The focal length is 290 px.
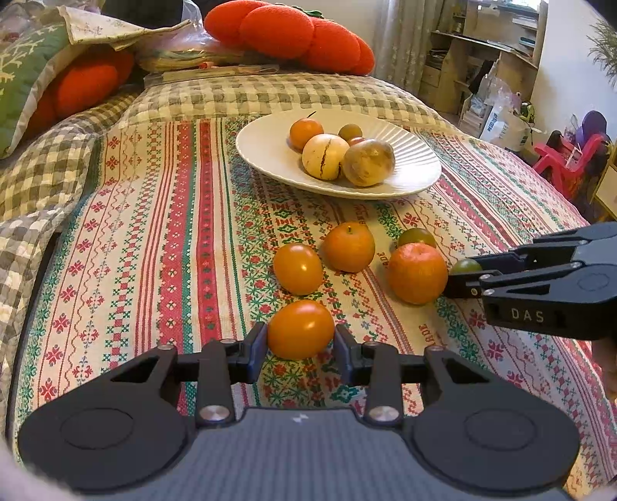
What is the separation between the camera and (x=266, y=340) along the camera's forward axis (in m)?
0.14

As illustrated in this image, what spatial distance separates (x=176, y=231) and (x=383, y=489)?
24.1 cm

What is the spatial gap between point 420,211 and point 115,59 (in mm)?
581

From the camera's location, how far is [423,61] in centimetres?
176.6

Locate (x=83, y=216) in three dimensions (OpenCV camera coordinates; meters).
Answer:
(-0.227, -0.050, 0.236)

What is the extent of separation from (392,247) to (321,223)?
66mm

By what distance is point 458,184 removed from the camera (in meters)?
0.33

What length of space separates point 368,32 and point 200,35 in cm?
197.3

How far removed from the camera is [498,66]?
1153 millimetres

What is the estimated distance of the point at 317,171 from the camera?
0.886ft

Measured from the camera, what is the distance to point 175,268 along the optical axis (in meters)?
0.20

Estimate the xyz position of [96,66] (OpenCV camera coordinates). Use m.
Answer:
(-0.360, -0.350, 0.321)

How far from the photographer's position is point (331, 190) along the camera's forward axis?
0.673ft

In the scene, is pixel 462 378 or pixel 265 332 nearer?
pixel 462 378

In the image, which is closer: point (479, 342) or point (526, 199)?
point (479, 342)

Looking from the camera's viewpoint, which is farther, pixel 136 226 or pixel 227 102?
pixel 227 102

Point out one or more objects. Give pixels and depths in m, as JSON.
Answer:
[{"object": "patterned bedspread", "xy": [161, 239], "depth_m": 0.226}, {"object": "orange tomato", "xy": [300, 328], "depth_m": 0.141}]

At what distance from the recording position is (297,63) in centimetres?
44.9
